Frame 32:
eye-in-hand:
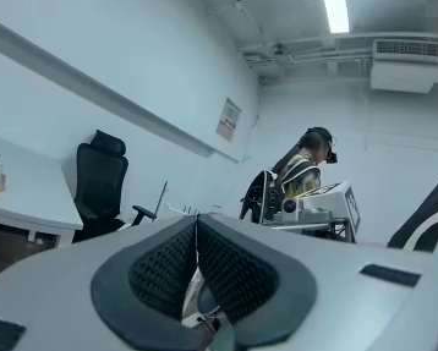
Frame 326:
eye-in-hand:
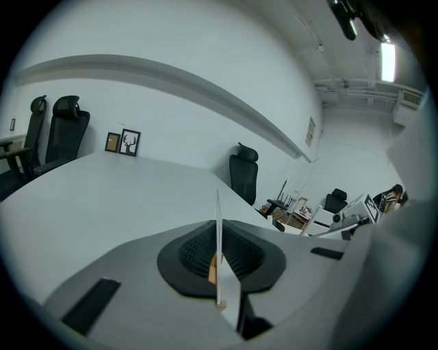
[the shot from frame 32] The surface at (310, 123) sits 2.6 metres from the camera.
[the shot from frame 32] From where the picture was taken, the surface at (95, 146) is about 1.3 metres away.
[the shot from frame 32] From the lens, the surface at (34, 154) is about 1.0 metres away.
